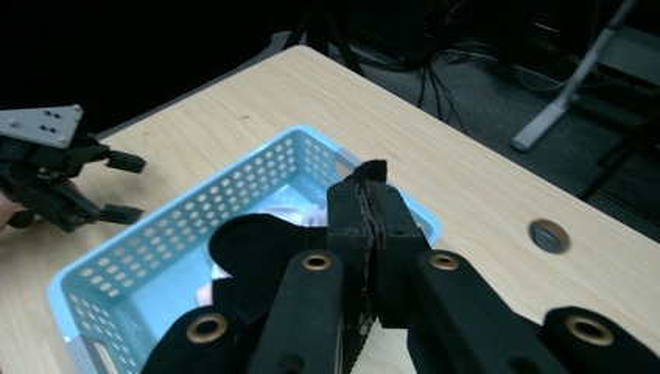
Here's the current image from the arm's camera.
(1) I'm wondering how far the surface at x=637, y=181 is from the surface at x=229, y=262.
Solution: ~61.6 in
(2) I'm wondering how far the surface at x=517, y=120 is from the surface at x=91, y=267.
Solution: ~63.6 in
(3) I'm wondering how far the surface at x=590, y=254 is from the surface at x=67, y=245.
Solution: ~24.3 in
